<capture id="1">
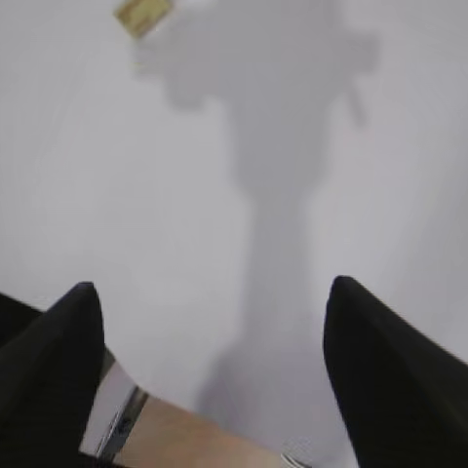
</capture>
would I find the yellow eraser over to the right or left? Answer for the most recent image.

left

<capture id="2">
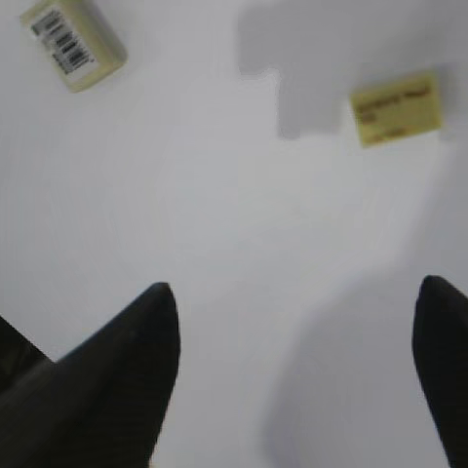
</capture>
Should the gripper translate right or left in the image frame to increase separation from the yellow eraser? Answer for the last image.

left

